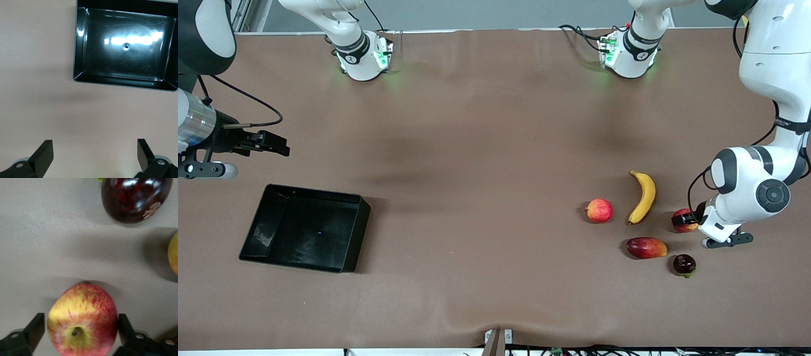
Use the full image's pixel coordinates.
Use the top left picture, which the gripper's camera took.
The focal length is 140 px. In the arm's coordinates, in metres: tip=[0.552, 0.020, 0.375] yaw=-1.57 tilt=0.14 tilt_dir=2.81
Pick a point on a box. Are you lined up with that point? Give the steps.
Box: pixel (78, 47)
Going straight down, the gripper lands at: (105, 80)
Error right in the image ≈ -0.084 m
Error up in the image ≈ 0.115 m
Image right, in the arm's axes = (cos(yaw), sin(yaw)) = (cos(-1.57), sin(-1.57)) = (0.001, -1.000)
Image up, in the arm's axes = (-sin(yaw), cos(yaw)) = (1.000, 0.001)
Move = error right × image right + error up × image up = -0.084 × (0.001, -1.000) + 0.115 × (1.000, 0.001) = (0.115, 0.084) m
New position = tip + move = (0.552, 0.020) + (0.115, 0.084) = (0.667, 0.104) m
Length of the move = √(0.115² + 0.084²) = 0.142 m
Lined up (within 0.02 m)? 0.142 ≥ 0.02, so no
